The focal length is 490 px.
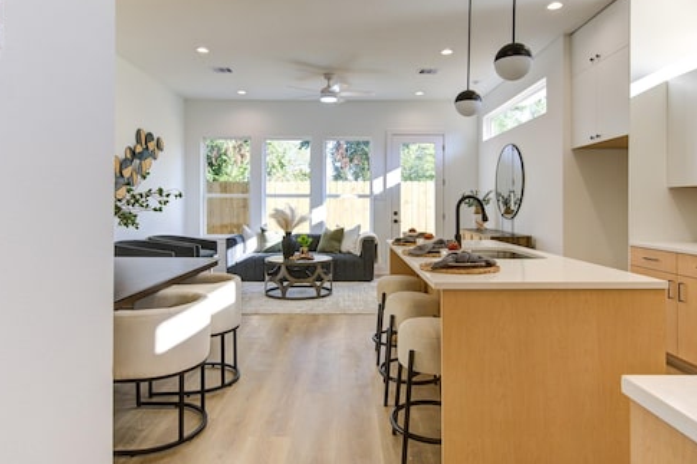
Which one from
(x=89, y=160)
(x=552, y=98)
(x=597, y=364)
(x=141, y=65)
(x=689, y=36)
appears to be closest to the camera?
(x=89, y=160)

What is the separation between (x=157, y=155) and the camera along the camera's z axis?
684cm

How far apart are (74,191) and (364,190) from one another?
7.28m

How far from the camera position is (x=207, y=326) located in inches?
91.4

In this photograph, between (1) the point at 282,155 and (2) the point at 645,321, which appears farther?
(1) the point at 282,155

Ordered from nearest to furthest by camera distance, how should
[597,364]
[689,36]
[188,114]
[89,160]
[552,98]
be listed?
[89,160] → [597,364] → [689,36] → [552,98] → [188,114]

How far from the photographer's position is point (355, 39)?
5018mm

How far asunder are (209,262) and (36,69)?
223 centimetres

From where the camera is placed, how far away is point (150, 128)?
667 centimetres

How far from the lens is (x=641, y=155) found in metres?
3.81

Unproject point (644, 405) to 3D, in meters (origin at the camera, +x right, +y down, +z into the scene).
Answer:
(0.41, 0.24, 0.67)

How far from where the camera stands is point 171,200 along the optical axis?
7.44 meters

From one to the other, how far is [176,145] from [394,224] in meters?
3.74

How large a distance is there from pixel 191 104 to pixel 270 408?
654 centimetres

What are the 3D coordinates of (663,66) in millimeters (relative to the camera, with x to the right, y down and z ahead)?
(2455, -1291, 3743)

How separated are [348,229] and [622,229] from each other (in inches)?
162

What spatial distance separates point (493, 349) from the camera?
74.6 inches

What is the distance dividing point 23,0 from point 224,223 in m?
7.67

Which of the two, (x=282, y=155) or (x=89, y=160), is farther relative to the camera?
(x=282, y=155)

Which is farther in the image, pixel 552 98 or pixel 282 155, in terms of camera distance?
pixel 282 155

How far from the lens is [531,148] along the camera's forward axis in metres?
5.75

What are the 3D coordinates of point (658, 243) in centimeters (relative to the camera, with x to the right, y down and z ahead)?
(238, 9, 372)

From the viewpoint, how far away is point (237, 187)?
8.24 m
